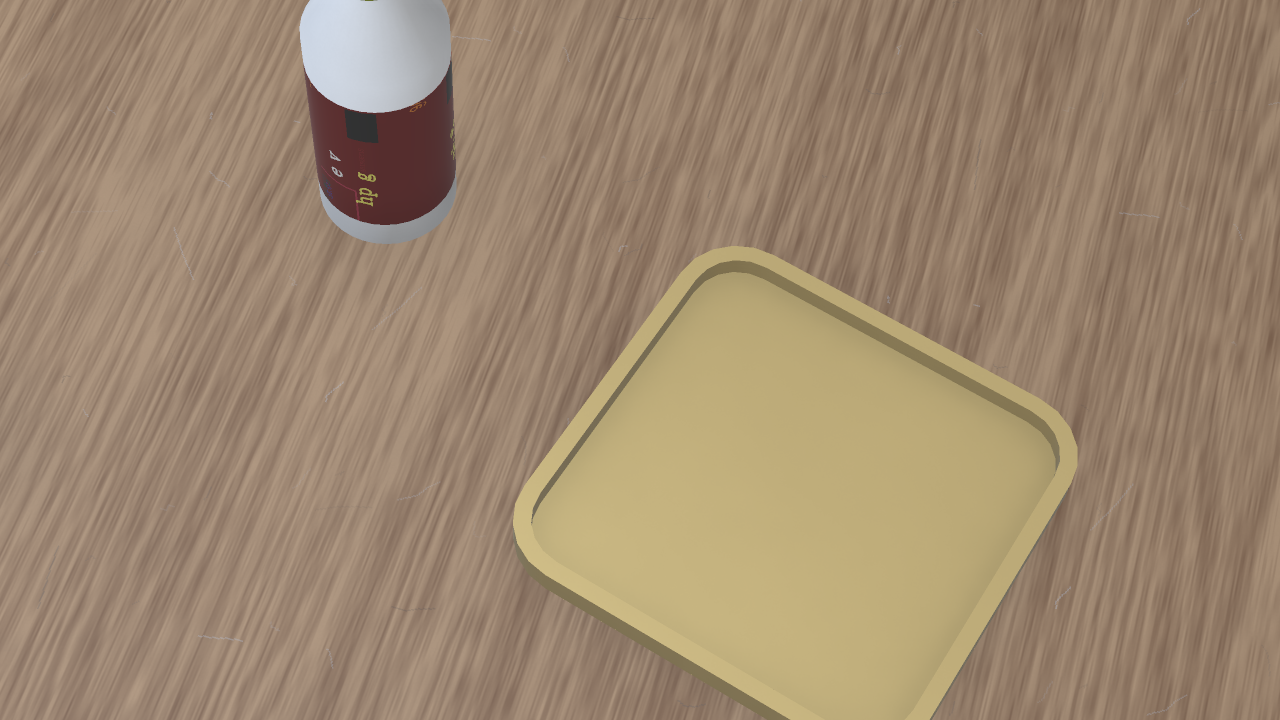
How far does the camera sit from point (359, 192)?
998mm

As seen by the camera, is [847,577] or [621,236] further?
[621,236]

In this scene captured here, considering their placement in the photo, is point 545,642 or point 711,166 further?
point 711,166

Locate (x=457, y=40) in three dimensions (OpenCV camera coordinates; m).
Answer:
(-0.083, -0.145, 1.086)

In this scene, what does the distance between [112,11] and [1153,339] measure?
486mm

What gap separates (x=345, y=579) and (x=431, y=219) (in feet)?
0.55

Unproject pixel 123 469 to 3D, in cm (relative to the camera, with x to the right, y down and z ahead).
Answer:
(-20.9, 4.4, 97.0)

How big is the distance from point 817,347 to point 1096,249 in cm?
13.6

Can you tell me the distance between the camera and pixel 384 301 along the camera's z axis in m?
1.01

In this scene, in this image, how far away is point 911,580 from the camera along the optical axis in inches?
37.69

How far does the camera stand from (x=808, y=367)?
100.5 cm

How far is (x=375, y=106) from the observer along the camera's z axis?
3.096 ft

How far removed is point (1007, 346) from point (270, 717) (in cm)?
34.4

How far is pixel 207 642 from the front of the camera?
934mm

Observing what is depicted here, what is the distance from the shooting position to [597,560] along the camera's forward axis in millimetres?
956

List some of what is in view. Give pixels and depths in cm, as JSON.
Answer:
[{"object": "tray", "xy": [795, 495], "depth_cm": 97.4}]

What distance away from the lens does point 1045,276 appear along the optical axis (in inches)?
40.79
